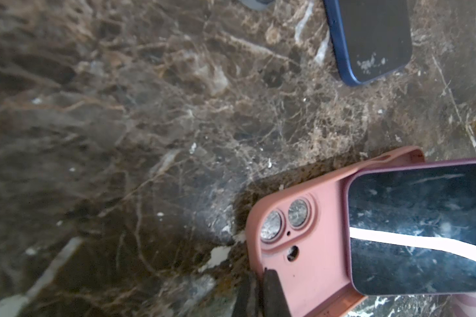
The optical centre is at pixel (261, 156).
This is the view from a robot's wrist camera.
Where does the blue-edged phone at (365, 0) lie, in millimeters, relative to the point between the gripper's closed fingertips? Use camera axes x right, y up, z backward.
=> (61, 135, -30)
